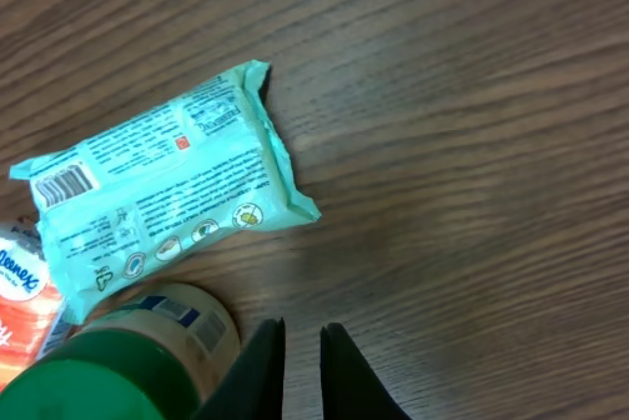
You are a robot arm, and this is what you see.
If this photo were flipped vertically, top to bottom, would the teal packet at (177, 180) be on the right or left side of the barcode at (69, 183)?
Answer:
right
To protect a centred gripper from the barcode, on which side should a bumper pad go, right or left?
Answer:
left
